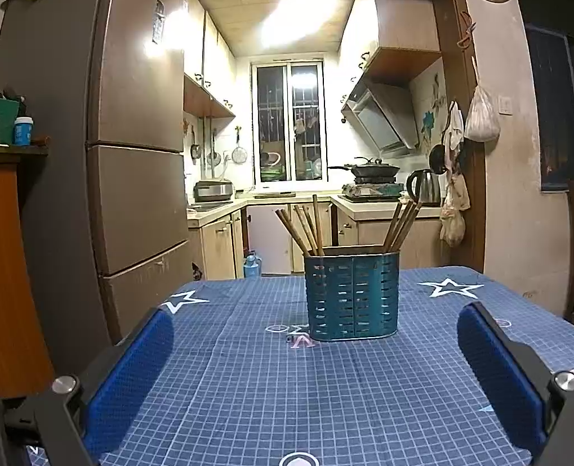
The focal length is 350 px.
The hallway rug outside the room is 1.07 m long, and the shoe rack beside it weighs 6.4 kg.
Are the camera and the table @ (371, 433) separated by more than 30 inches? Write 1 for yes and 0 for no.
0
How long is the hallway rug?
1.07 m
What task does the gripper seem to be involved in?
It seems to be sorting or picking up chopsticks from a container on the table.
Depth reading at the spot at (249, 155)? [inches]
142.4
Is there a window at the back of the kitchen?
Yes, there is a window at the back of the kitchen.
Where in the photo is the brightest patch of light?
On the kitchen ceiling
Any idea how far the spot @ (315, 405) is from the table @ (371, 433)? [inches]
3.2
